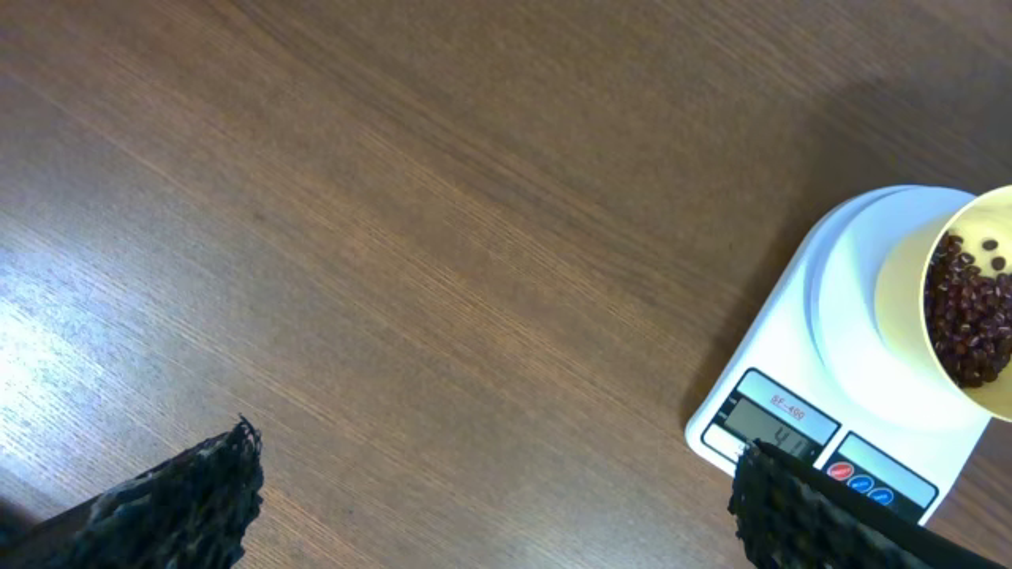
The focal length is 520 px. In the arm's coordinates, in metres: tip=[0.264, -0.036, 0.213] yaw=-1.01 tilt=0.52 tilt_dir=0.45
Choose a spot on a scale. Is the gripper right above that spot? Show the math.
Scale: pixel (816, 394)
Going straight down, the gripper lands at: (481, 362)
Error right in the image ~ 0.202 m
Error up in the image ~ -0.017 m
Image right, in the arm's axes = (cos(yaw), sin(yaw)) = (cos(-1.01), sin(-1.01)) = (0.532, -0.847)
Image up, in the arm's axes = (-sin(yaw), cos(yaw)) = (0.847, 0.532)
Move = error right * image right + error up * image up = 0.202 * (0.532, -0.847) + (-0.017) * (0.847, 0.532) = (0.093, -0.180) m
Goal = tip + move = (0.264, -0.036) + (0.093, -0.180) = (0.357, -0.216) m
Length of the move = sqrt(0.093**2 + (-0.180)**2) = 0.203 m
Lined up (within 0.02 m)? 0.203 >= 0.02, so no
